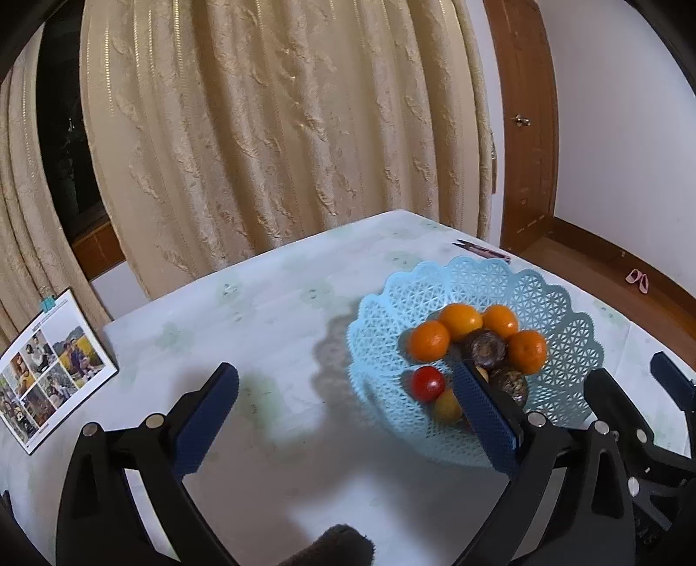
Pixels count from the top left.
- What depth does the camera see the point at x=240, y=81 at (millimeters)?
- 392 mm
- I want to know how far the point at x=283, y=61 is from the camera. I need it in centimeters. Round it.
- 44 cm
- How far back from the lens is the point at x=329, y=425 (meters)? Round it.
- 0.20 m
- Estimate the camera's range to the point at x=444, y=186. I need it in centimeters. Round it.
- 83 cm
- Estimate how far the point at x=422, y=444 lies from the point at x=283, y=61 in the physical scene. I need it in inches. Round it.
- 28 in
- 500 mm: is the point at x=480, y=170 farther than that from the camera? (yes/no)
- Yes
